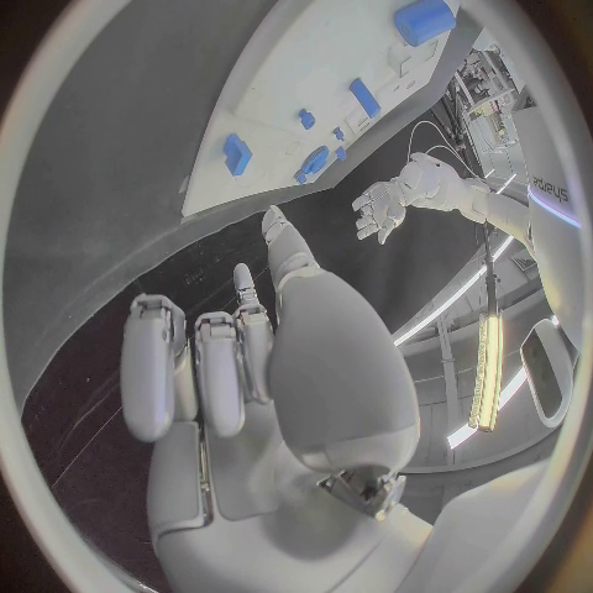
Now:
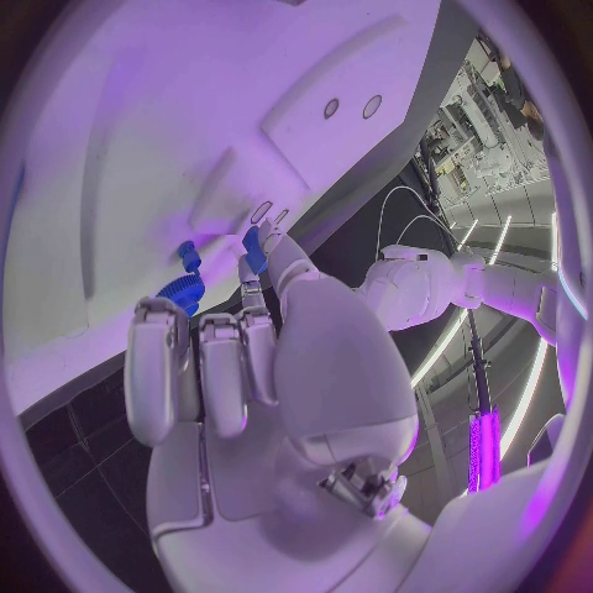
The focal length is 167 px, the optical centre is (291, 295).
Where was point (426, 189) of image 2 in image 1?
[454, 126]
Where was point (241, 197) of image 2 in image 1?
[359, 115]
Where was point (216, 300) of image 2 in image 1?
[311, 178]
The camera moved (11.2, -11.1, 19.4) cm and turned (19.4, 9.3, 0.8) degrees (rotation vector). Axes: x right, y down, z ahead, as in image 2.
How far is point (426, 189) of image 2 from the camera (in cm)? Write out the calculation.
In image 1: (454, 126)
Lens distortion: too large to triangulate
Depth by eye ≈ 48.2 cm
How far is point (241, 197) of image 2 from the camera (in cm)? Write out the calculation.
In image 1: (359, 115)
Lens distortion: too large to triangulate
Depth by eye ≈ 11.0 cm
